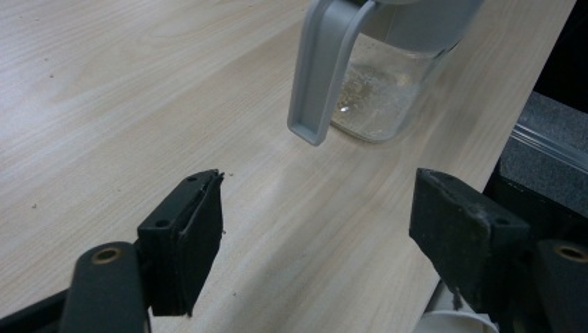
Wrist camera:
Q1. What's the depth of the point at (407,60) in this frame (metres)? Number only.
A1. 0.141

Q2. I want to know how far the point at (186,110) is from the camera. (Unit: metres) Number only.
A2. 0.196

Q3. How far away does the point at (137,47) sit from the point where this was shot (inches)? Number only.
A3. 9.0

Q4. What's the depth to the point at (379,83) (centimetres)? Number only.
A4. 15.6

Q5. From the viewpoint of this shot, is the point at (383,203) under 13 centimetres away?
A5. No.

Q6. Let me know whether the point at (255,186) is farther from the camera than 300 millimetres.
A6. No.

